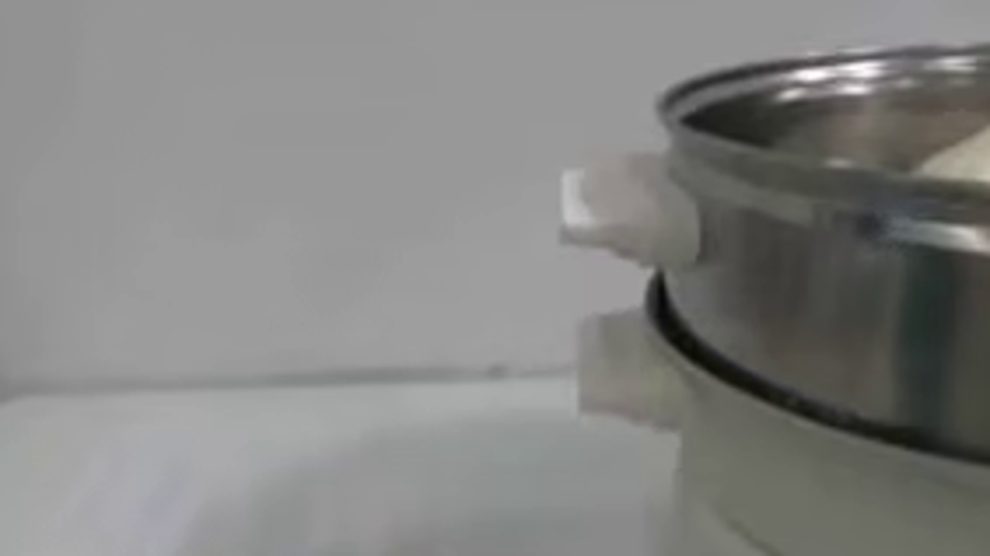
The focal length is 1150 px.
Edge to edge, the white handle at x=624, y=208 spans 4.5 centimeters.
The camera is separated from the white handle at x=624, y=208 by 37.4 centimeters.
